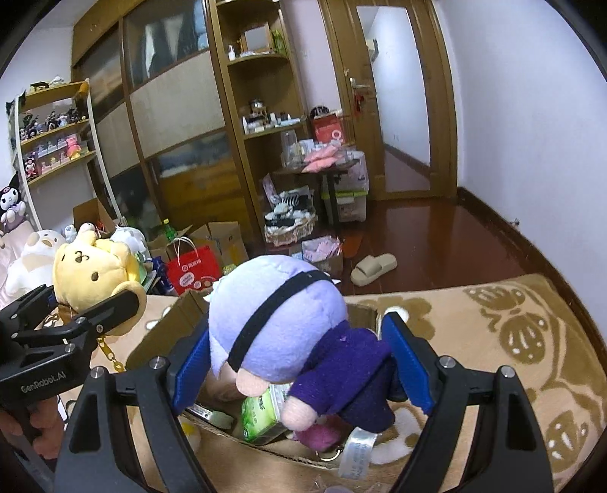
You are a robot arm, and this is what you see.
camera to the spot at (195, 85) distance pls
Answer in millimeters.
925mm
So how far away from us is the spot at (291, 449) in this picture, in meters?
0.179m
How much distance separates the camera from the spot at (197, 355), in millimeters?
80mm
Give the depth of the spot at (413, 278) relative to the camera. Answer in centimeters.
102.8cm
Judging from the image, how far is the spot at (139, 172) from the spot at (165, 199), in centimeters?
30.3cm
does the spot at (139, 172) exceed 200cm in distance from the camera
nope
